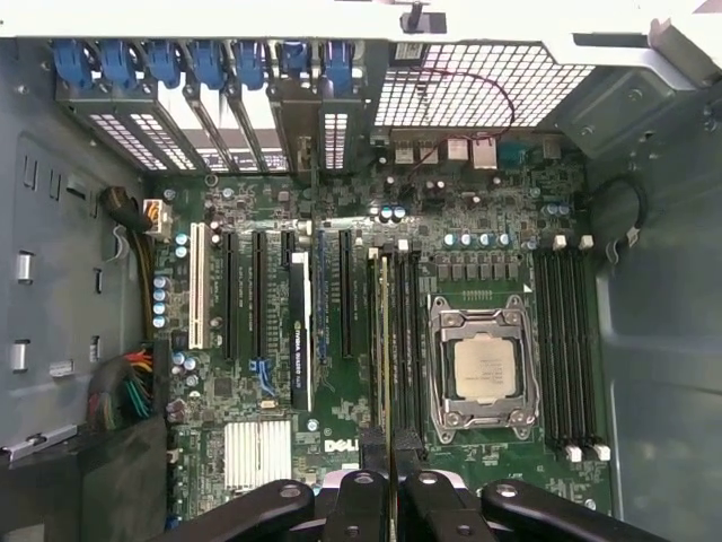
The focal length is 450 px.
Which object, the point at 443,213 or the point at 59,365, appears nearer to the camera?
the point at 59,365

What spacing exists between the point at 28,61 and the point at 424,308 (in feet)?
0.854

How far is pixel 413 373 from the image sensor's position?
0.315 meters

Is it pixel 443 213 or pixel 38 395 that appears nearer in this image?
pixel 38 395

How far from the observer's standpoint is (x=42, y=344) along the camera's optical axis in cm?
20.4

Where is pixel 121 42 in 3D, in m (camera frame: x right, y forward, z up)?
(-0.107, 0.199, 0.106)

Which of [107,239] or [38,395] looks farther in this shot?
[107,239]

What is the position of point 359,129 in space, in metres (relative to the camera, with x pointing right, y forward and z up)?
(0.000, 0.258, 0.086)

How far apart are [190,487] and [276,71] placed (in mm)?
267

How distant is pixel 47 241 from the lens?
20.9 centimetres

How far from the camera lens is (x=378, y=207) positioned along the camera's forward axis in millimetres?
330

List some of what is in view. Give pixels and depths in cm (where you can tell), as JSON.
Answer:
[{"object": "processor socket", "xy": [485, 366], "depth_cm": 31.4}, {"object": "ram", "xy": [384, 361]}, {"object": "black socket strips", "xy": [397, 340], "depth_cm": 31.7}]

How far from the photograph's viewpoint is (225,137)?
0.265m

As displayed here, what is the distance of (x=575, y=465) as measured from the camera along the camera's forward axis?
1.042 feet

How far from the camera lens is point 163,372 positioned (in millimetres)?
292

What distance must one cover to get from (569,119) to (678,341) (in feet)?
0.491

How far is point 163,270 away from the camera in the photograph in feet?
1.026

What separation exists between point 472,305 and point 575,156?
144 mm
